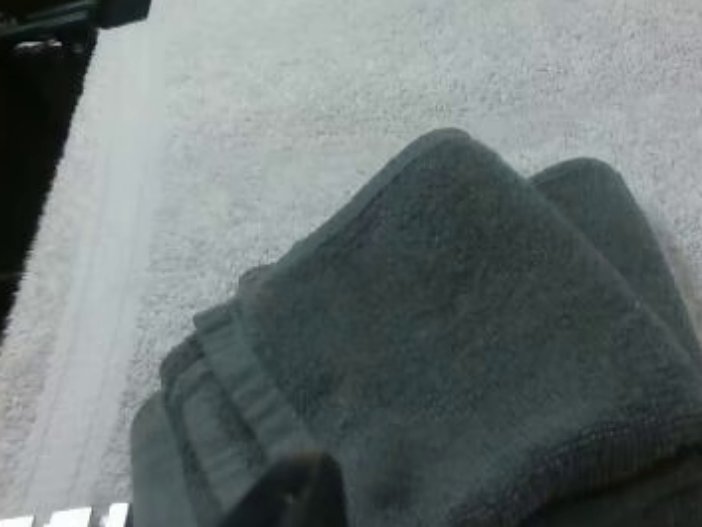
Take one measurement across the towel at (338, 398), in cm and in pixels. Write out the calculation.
True size ≈ 16.8 cm
Edges: (131, 445), (686, 320)
Size in the image = √((686 − 131)² + (445 − 320)²) = 569 px
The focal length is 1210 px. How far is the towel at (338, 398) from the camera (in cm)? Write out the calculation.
Distance = focal length × true size ÷ size in the image = 1210 × 16.8 ÷ 569 = 35.7 cm
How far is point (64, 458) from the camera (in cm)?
40.8
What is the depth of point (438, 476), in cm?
32.3
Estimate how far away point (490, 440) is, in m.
0.325
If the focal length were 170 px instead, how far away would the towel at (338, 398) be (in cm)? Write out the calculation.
Distance = focal length × true size ÷ size in the image = 170 × 16.8 ÷ 569 = 5.0 cm
